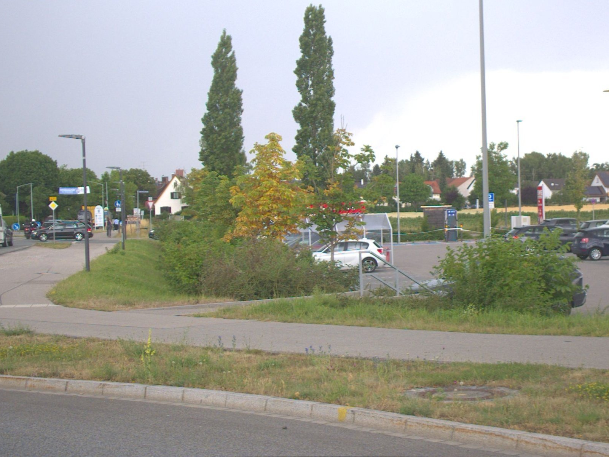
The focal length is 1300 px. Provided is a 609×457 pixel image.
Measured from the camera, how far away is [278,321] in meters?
19.3

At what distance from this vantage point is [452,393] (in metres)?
10.1

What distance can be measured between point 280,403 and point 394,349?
4184 mm

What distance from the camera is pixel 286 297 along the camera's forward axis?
20.6 metres

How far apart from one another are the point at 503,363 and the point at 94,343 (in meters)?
5.52

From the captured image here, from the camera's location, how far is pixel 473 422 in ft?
31.4

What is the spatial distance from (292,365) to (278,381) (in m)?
0.66

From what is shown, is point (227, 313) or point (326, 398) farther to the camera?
point (227, 313)

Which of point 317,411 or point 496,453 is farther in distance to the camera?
point 317,411

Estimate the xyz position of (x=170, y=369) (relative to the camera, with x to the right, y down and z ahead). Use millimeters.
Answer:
(-1352, 1410, 13189)

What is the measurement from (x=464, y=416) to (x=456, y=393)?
175 cm

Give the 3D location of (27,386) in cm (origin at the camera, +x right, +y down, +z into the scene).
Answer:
(-273, 155, 1292)

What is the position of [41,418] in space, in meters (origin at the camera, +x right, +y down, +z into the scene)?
(-2.20, 1.58, 10.94)

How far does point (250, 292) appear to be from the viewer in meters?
25.0

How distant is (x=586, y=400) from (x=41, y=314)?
13237 mm

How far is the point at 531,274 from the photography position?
21031 mm

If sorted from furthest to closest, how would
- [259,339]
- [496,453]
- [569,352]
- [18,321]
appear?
[18,321] → [259,339] → [569,352] → [496,453]

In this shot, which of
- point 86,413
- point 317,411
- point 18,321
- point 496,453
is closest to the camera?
point 496,453

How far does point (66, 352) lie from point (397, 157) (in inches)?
629

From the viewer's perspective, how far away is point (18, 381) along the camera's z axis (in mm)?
13049

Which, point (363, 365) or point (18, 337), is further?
point (18, 337)

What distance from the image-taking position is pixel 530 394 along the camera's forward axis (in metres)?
10.9

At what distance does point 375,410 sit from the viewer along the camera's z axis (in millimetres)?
10191
